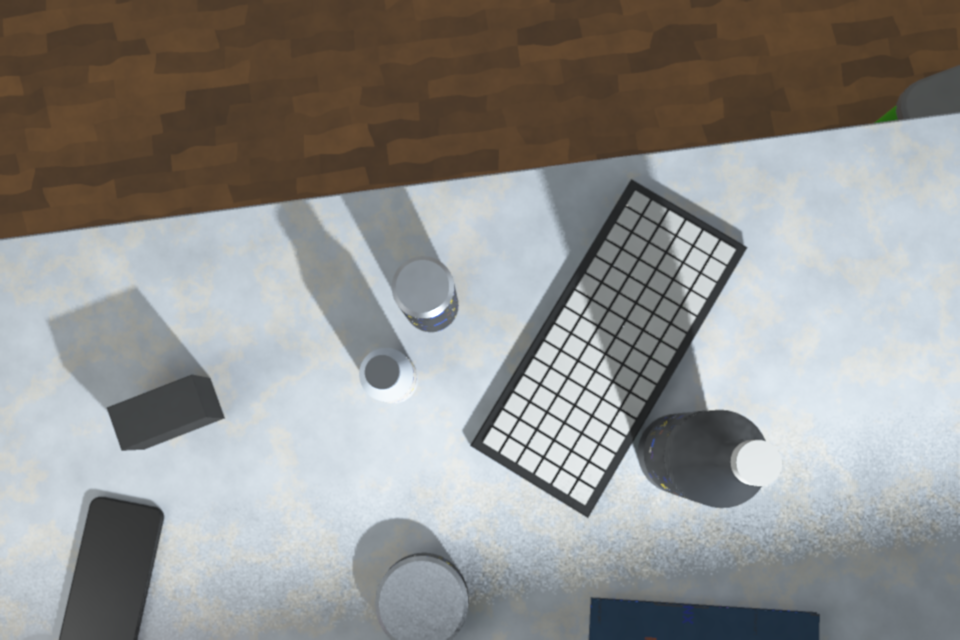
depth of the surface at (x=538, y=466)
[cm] 96.9 centimeters
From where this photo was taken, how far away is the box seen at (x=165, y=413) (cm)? 92.8 centimeters
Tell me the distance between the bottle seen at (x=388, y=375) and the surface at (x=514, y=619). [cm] 27.1 centimeters
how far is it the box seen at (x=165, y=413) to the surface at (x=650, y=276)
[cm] 46.7 centimeters
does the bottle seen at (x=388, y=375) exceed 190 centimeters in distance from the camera no
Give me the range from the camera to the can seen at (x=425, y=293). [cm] 86.7 centimeters
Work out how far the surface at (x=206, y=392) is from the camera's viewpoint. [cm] 95.8 centimeters
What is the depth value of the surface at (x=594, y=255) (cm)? 99.0 centimeters
